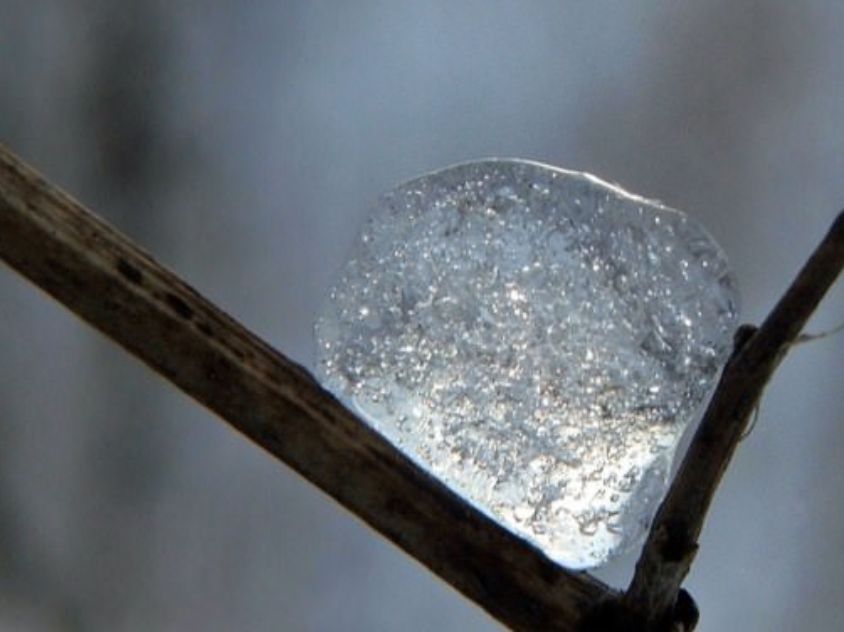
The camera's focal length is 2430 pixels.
Prompt: Looking at this photo, what's the depth of the ice chunk (inches)? Number only.
Response: 4.1

Prompt: width of the ice chunk (inches)? Number only.
Response: 0.6

